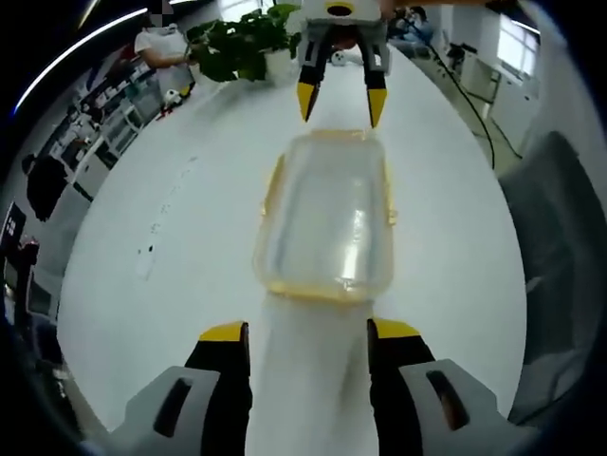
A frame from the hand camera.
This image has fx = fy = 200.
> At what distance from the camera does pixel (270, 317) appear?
193 millimeters
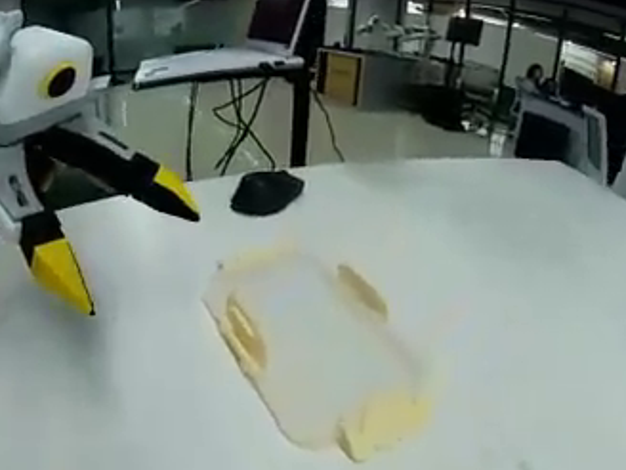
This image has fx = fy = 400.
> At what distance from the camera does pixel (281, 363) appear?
257 millimeters
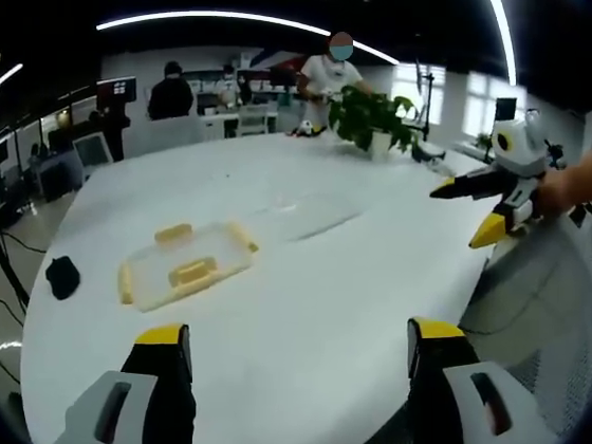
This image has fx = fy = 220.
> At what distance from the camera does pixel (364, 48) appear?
3910 millimeters
